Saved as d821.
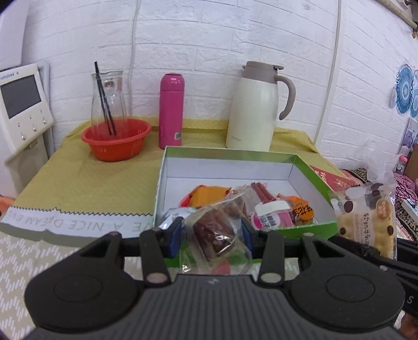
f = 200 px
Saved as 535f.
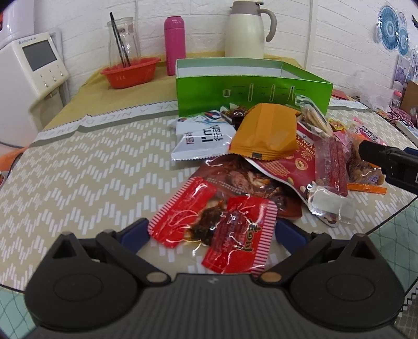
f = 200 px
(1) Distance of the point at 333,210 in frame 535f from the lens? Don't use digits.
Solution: sixteen centimetres
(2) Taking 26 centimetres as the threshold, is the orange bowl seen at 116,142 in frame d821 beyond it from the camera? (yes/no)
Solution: yes
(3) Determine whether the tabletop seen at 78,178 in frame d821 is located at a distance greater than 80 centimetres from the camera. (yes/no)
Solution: no
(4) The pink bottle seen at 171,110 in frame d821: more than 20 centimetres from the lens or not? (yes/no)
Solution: yes
